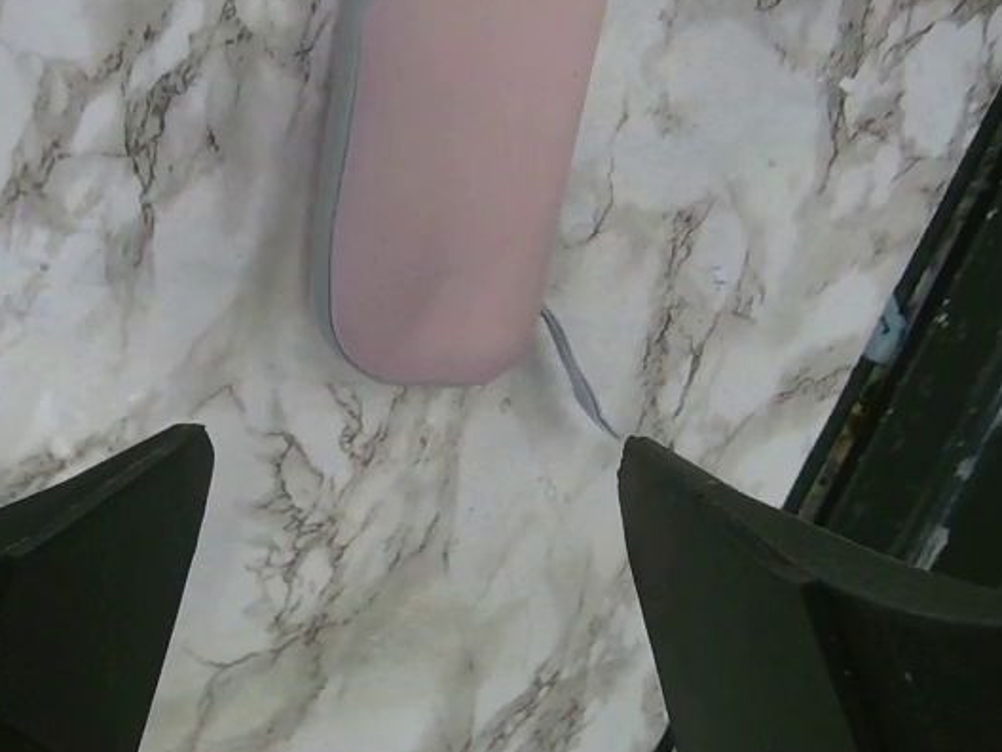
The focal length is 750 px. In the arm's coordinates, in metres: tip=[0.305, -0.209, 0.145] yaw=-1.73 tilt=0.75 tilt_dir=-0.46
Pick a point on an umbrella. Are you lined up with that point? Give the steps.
Umbrella: pixel (463, 128)
Where the gripper would land if it went straight down: (331, 360)
Gap right in the image ≈ 0.035 m
Gap up in the image ≈ 0.076 m
Image right, in the arm's axes = (cos(yaw), sin(yaw)) = (cos(-1.73), sin(-1.73)) = (-0.159, -0.987)
Image up, in the arm's axes = (-sin(yaw), cos(yaw)) = (0.987, -0.159)
Move = gap right × image right + gap up × image up = 0.035 × (-0.159, -0.987) + 0.076 × (0.987, -0.159) = (0.069, -0.047) m
Goal = tip + move = (0.305, -0.209) + (0.069, -0.047) = (0.374, -0.256) m
Distance to move = √(0.069² + (-0.047)²) = 0.083 m
Lined up (within 0.02 m)? 0.083 ≥ 0.02, so no
